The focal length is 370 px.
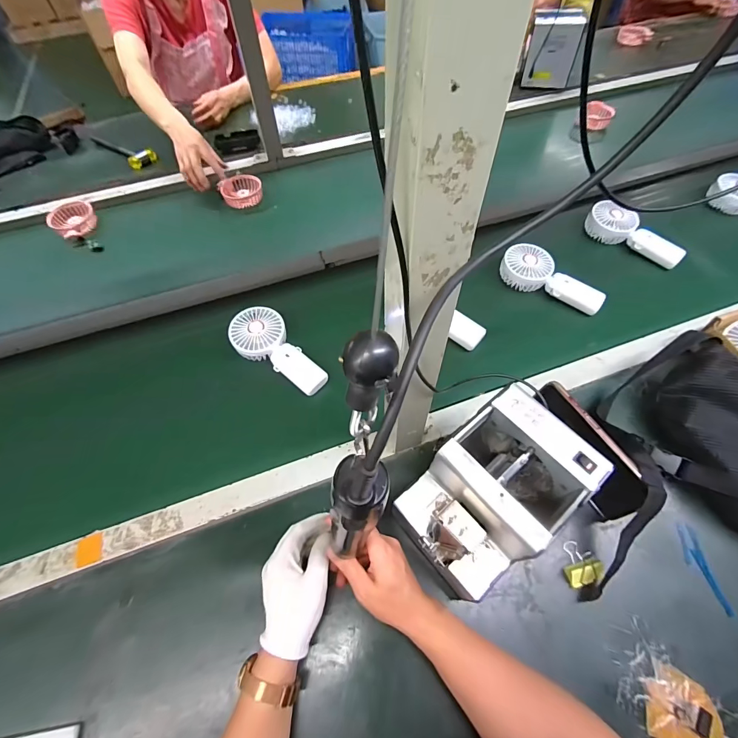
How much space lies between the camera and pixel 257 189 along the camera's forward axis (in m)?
0.822

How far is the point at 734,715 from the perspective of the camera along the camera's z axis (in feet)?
1.198

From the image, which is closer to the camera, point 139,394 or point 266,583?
point 266,583

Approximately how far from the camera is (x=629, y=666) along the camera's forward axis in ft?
1.272

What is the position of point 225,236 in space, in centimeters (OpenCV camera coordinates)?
(-30.9, -28.7, 79.3)

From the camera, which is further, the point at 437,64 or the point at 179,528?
the point at 179,528

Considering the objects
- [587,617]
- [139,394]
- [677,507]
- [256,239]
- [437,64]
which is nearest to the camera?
[437,64]

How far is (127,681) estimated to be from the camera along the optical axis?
392 millimetres

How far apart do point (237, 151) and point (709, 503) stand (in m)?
1.092

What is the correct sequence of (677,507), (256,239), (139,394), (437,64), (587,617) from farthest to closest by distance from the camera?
(256,239)
(139,394)
(677,507)
(587,617)
(437,64)

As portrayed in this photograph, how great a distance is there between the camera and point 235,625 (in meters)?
0.417

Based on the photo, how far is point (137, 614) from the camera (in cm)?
42.4

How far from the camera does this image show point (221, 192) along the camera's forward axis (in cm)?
80.4

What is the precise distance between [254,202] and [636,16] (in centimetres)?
159.6

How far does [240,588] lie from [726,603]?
55.4cm

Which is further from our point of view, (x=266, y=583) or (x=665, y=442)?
(x=665, y=442)

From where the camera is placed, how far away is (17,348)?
62.6 cm

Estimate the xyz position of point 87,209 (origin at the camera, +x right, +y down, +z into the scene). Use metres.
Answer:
(-0.599, -0.340, 0.784)

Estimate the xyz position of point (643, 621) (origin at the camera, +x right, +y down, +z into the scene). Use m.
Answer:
(0.302, 0.278, 0.405)

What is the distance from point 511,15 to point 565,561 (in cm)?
50.3

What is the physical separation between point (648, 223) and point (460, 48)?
3.048ft

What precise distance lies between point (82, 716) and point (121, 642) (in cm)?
6.4

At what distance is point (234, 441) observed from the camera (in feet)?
2.403
